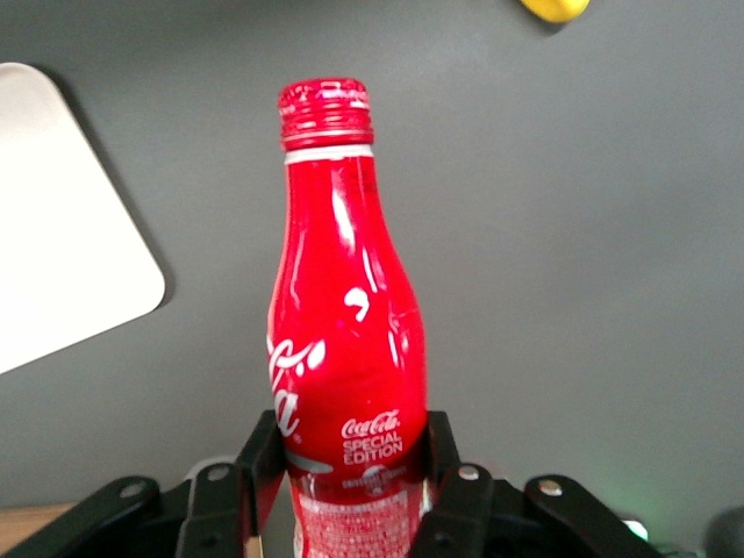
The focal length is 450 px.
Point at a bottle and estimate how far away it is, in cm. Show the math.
Position in the image: (344, 340)
Edge pixels: (268, 322), (420, 315)
Apparent size = √((420 - 268)² + (322 - 315)²) = 152 px
Real size ≈ 4.6 cm
Distance from the camera = focal length × real size / apparent size = 450 × 4.6 / 152 = 13.6 cm
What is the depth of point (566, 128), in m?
0.498
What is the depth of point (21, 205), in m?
0.456
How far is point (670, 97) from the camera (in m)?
0.501
